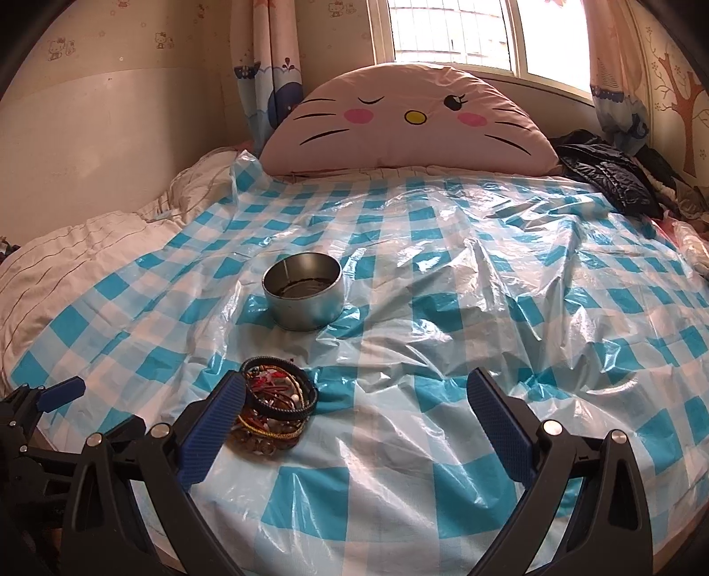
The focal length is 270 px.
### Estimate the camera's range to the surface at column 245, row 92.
roughly 30.4 inches

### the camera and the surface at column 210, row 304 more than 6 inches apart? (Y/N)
Y

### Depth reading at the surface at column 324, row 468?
roughly 6.5 inches

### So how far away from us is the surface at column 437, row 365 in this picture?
roughly 10.3 inches

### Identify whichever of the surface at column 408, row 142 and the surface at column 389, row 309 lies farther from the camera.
the surface at column 408, row 142

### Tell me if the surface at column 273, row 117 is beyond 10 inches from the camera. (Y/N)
Y

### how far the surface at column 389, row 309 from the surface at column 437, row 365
roughly 3.7 inches

